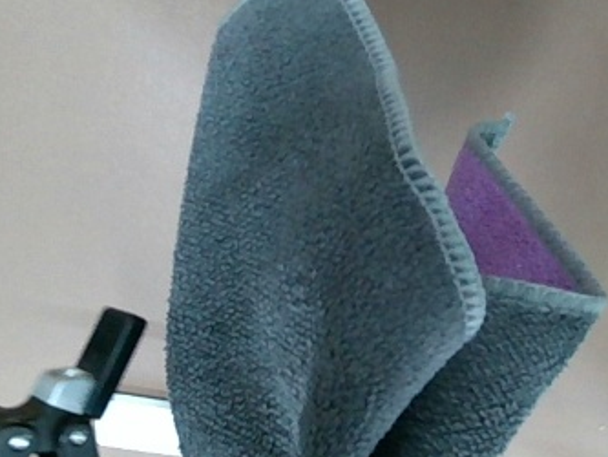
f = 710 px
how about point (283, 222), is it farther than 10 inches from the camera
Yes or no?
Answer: No
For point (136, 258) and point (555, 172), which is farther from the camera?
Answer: Point (136, 258)
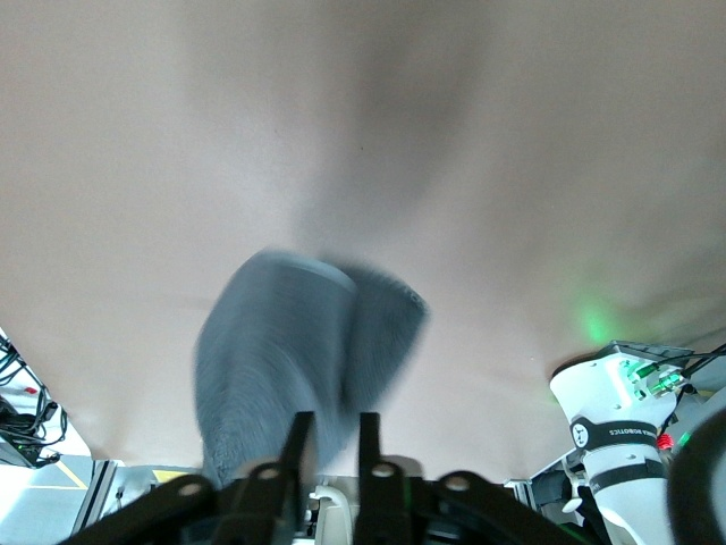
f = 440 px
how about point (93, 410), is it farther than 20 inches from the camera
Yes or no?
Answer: Yes
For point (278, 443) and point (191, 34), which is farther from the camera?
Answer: Point (191, 34)
